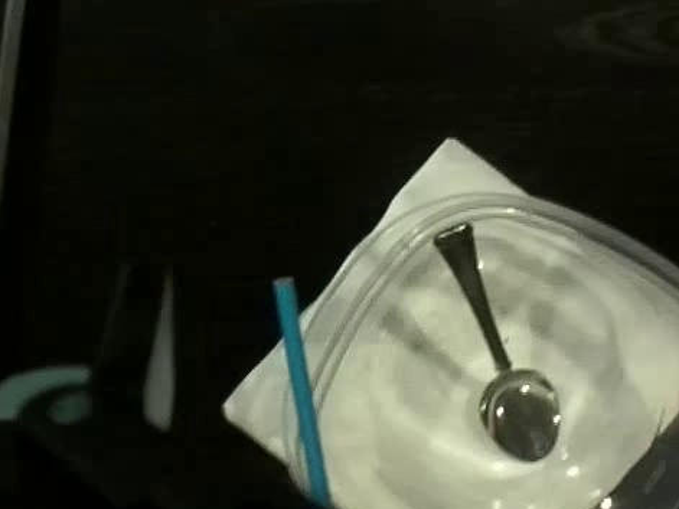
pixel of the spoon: [521, 414]
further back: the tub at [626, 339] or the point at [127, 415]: the tub at [626, 339]
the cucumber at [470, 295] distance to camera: not in view
